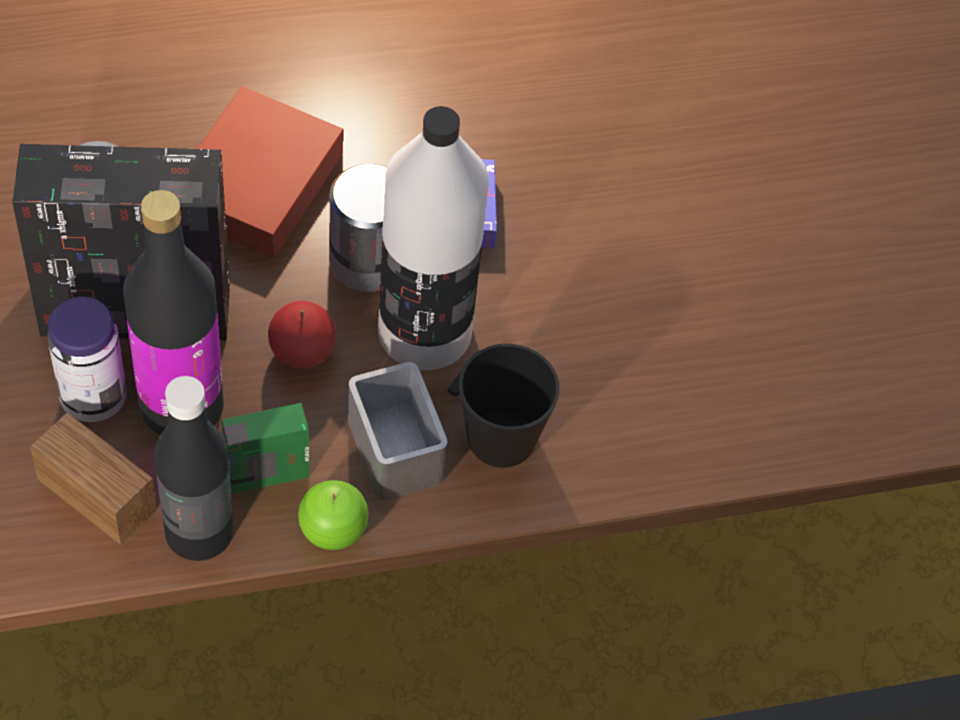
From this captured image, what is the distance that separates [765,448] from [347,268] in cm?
42.1

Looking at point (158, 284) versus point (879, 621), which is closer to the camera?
point (158, 284)

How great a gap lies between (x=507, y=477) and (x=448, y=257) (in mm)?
221

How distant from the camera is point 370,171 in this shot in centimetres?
189.9

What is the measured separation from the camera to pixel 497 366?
6.067 feet

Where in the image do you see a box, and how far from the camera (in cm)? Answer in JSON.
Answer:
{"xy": [104, 219], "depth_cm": 175.8}

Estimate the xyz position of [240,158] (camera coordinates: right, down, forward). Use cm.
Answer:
(-23.0, -19.3, 198.6)

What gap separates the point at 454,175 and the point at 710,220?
16.16 inches

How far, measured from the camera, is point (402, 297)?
183.0 centimetres

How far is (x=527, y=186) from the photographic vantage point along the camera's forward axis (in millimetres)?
2040

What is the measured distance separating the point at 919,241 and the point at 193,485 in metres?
0.783

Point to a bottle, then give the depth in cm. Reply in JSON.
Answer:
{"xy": [431, 244], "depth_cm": 175.0}

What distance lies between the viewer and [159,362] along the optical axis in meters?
1.754

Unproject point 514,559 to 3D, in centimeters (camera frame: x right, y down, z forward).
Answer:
(4.4, 25.3, 262.4)

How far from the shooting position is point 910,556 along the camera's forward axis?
2663 millimetres

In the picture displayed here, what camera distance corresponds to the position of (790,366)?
6.388ft

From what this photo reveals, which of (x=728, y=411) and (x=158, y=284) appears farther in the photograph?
(x=728, y=411)

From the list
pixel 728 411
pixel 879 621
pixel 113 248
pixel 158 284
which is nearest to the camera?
pixel 158 284

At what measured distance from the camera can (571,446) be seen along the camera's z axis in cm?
188.5
